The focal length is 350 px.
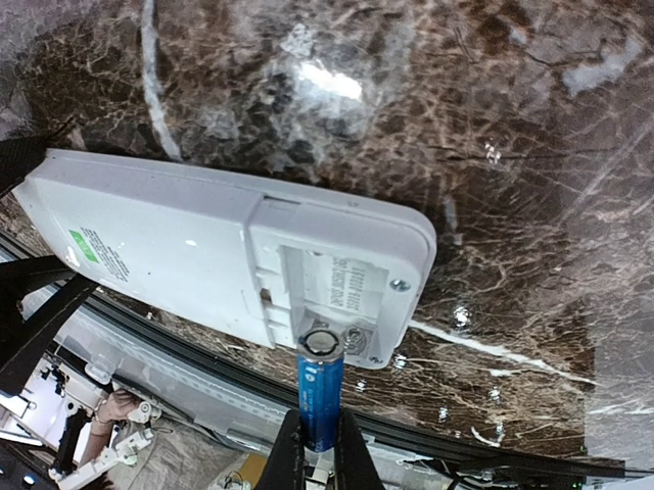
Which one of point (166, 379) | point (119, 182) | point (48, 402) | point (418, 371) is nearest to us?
point (119, 182)

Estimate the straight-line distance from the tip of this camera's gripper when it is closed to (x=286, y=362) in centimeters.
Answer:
6.9

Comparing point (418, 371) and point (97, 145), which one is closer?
point (97, 145)

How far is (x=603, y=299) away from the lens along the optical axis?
0.070 metres

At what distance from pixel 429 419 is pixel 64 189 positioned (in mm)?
197

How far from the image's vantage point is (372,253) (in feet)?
0.206

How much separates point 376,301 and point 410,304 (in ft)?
0.034

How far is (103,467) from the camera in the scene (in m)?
0.630

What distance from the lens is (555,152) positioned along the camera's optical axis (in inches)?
1.96

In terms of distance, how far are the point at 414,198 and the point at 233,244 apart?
0.038 m

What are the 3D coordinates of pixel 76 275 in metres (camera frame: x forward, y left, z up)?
(0.123, 0.101, -0.012)

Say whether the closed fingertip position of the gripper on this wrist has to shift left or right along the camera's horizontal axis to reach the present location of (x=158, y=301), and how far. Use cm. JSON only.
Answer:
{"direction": "left", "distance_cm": 5.2}

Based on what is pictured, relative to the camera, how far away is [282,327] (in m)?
0.093

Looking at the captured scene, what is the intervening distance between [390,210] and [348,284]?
21mm

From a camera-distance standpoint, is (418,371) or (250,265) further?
(418,371)

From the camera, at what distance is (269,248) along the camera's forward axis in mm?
70

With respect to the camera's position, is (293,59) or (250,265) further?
(250,265)

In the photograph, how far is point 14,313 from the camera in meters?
0.122

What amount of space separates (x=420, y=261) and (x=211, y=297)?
5.6 cm

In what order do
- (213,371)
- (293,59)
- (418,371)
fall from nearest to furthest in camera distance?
1. (293,59)
2. (418,371)
3. (213,371)

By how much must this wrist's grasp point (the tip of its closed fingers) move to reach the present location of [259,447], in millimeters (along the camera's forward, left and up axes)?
(363, 87, -248)

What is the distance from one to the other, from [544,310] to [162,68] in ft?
0.359

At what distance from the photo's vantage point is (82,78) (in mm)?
67

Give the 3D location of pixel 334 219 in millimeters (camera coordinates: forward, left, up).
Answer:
(66, -3, 5)

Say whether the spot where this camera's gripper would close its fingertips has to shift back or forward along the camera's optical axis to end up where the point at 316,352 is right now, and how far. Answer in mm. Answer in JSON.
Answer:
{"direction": "back", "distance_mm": 25}

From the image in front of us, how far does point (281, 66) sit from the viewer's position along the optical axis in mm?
55

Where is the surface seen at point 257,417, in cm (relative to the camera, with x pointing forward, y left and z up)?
(30.5, 5.8, -16.4)
